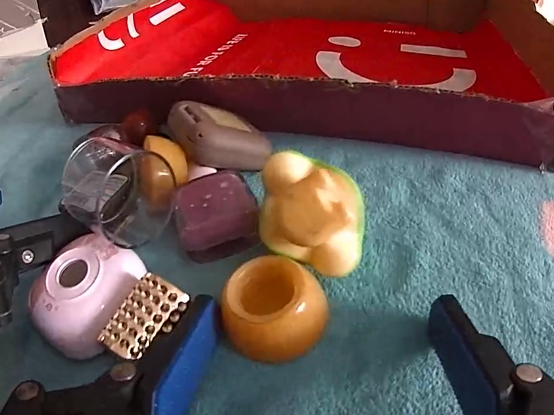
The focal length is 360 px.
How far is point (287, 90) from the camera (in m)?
0.179
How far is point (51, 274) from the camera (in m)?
0.107
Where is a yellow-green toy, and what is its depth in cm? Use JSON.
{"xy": [313, 213], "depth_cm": 11.6}
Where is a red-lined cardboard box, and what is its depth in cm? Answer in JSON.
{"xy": [322, 104], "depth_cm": 18.4}
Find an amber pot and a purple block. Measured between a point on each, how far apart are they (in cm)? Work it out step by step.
Amber pot: pixel (272, 317), depth ≈ 10.7 cm
Purple block: pixel (216, 216), depth ≈ 13.9 cm
Gap across the image ≈ 4.0 cm
Depth gap = 13.9 - 10.7 = 3.2 cm
Total distance = sqrt(gap across the image^2 + depth gap^2) = sqrt(4.0^2 + 3.2^2) = 5.1 cm
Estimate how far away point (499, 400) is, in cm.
6.4
